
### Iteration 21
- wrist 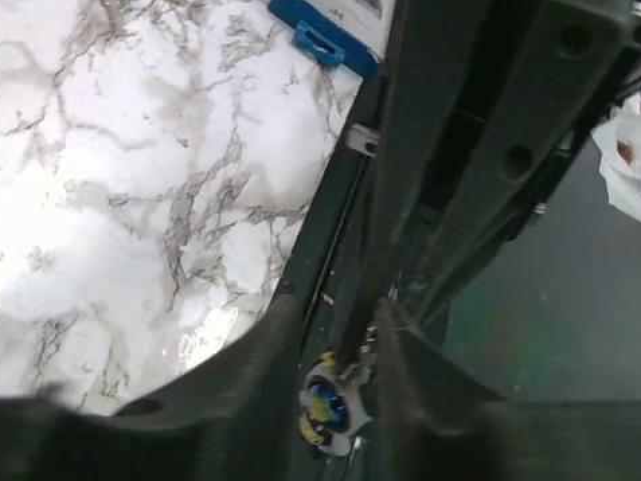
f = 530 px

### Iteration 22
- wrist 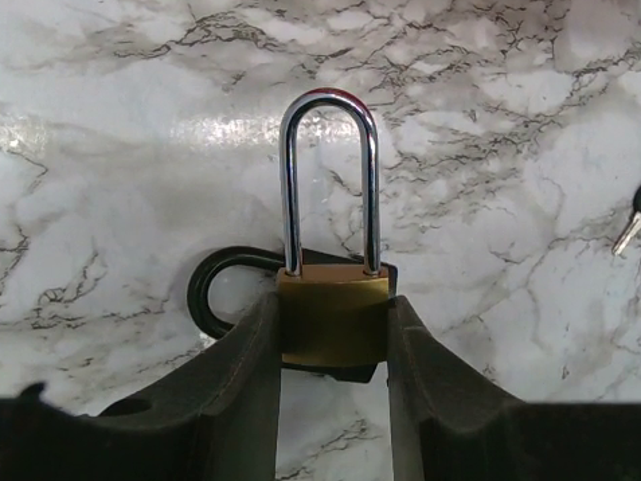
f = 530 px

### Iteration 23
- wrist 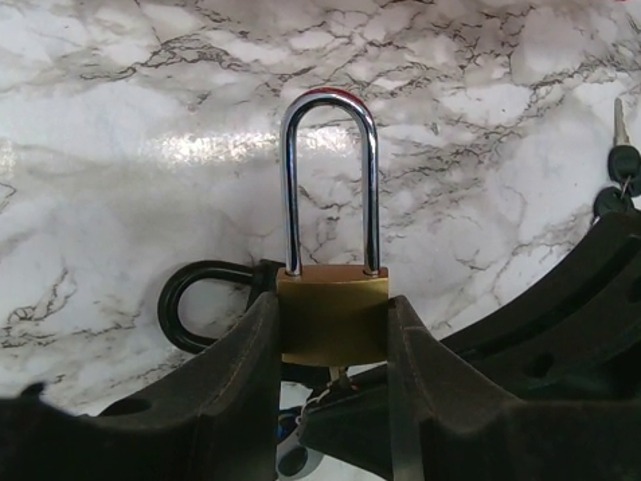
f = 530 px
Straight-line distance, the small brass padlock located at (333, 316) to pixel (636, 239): 8.8 cm.
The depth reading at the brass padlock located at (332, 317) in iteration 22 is 12.4 cm.
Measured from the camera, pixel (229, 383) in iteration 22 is 8.5 cm away.
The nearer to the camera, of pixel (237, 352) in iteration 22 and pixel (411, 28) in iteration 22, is pixel (237, 352) in iteration 22.
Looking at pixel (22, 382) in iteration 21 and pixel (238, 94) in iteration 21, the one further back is pixel (238, 94) in iteration 21.
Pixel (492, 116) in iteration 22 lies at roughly 29.1 cm from the camera.
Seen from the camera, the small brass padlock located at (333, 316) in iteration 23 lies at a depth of 12.5 cm.
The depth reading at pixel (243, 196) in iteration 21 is 40.5 cm.
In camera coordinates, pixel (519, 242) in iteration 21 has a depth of 55.9 cm.
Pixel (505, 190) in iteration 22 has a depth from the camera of 30.0 cm.
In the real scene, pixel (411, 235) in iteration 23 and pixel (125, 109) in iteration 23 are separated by 15.9 cm, point to point.
